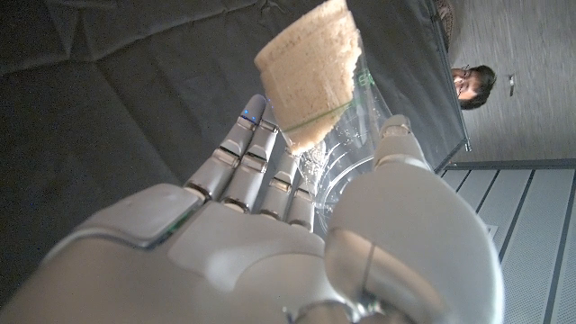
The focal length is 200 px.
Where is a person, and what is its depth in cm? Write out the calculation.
Pixel: (468, 85)
Edge pixels: (472, 67), (478, 107)
Span in pixels = sqrt((478 - 472)**2 + (107 - 67)**2) = 40 px
True span ~ 21.7 cm
Depth = focal length * true span / span in pixels = 200 * 21.7 / 40 = 108.5 cm
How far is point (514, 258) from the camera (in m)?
1.24
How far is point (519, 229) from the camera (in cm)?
135.3
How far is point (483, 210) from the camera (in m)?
1.60
